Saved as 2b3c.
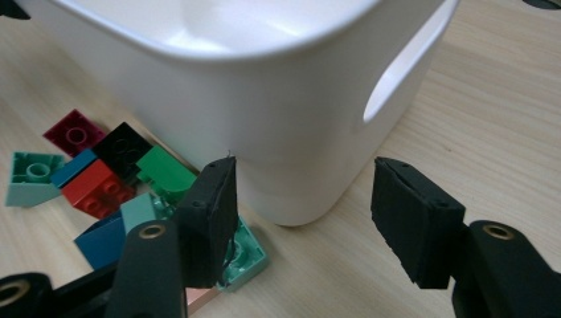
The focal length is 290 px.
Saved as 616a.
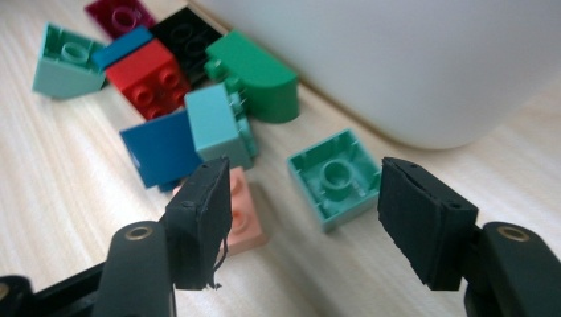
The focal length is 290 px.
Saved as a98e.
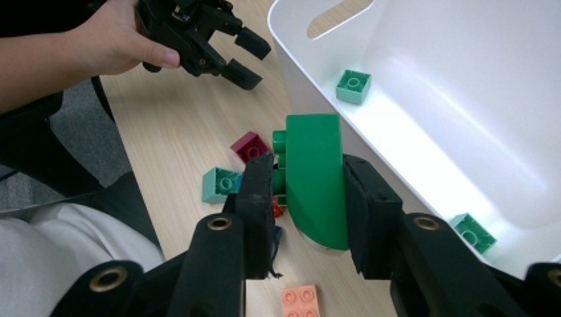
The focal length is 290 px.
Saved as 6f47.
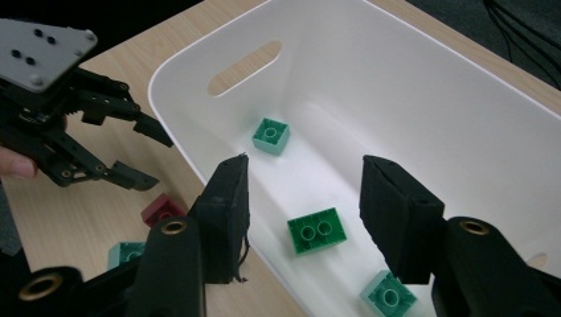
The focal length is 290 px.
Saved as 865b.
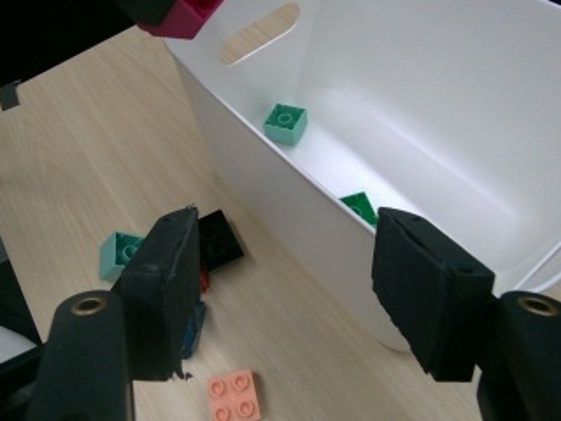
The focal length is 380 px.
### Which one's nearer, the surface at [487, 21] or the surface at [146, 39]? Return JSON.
{"value": "surface at [487, 21]"}

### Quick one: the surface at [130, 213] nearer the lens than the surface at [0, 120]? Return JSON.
{"value": true}

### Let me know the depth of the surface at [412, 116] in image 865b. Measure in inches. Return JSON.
{"value_in": 14.0}

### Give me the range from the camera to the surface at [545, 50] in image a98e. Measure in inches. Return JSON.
{"value_in": 8.9}

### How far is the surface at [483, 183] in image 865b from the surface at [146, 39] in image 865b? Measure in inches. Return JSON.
{"value_in": 16.6}

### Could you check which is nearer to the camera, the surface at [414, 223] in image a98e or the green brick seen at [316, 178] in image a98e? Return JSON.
{"value": "surface at [414, 223] in image a98e"}

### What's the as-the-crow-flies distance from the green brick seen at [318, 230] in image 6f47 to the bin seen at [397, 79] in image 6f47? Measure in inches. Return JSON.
{"value_in": 5.9}

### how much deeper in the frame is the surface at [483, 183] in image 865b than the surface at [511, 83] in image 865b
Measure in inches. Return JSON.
{"value_in": 2.3}

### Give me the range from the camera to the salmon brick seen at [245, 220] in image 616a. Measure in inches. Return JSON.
{"value_in": 4.5}

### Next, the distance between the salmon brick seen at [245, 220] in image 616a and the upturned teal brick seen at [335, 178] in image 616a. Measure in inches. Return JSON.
{"value_in": 1.8}

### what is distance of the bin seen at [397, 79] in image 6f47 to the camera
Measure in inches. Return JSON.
{"value_in": 9.8}

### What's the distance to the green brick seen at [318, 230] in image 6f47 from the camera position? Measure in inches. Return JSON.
{"value_in": 10.3}

